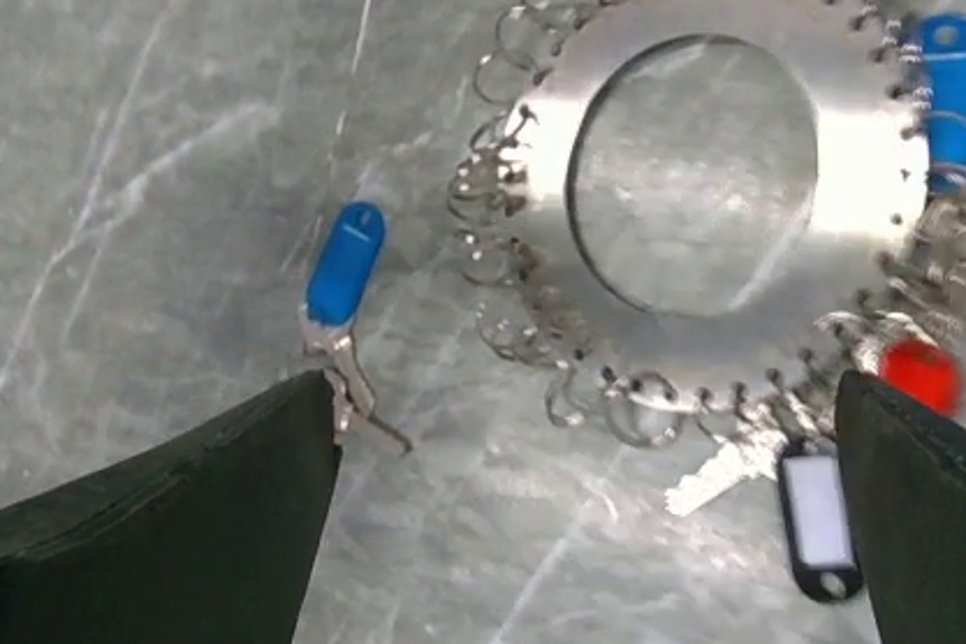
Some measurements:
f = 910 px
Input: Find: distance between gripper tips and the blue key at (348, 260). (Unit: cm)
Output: 21.1 centimetres.
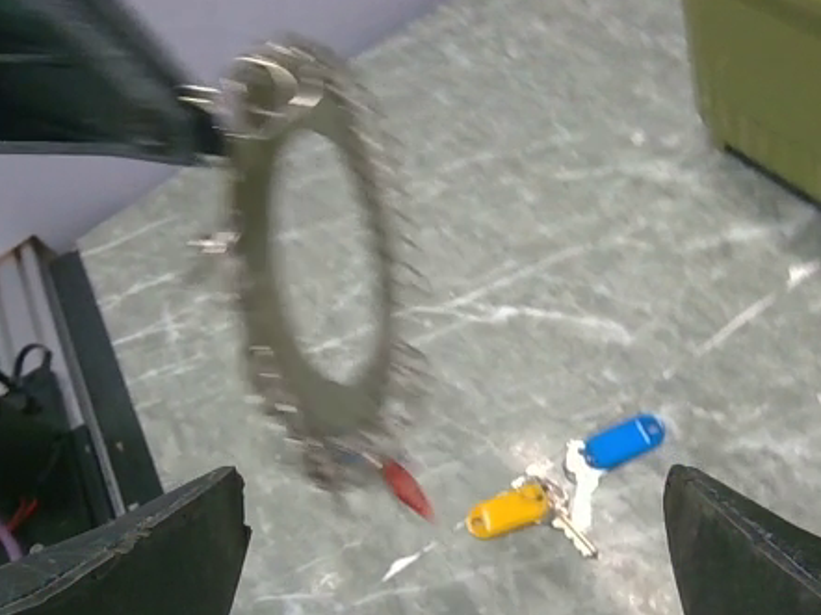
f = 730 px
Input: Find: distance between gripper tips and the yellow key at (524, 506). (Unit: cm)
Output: 27.1 centimetres.
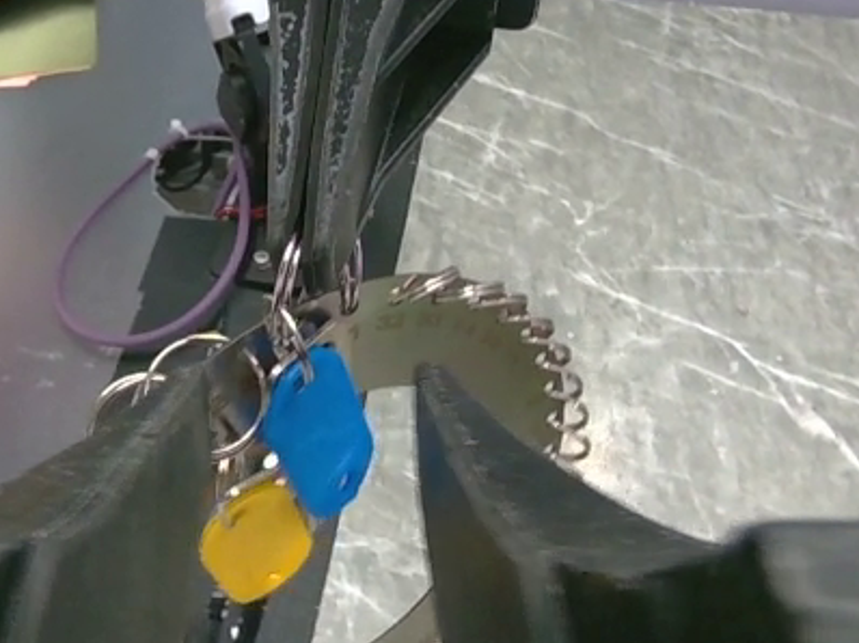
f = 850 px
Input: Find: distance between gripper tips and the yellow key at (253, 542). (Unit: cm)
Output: 4.0 centimetres.
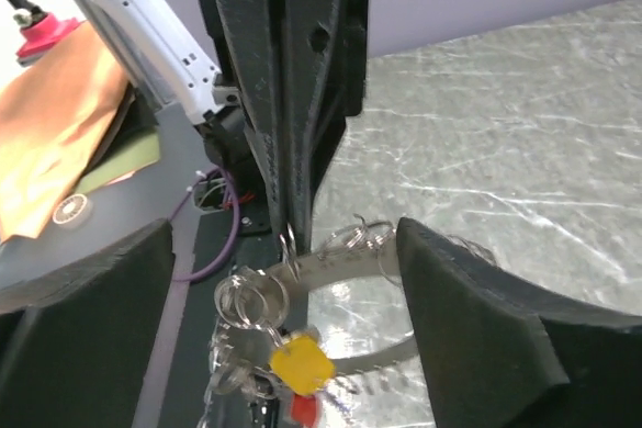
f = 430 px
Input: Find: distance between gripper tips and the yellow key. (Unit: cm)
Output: 7.1 centimetres.
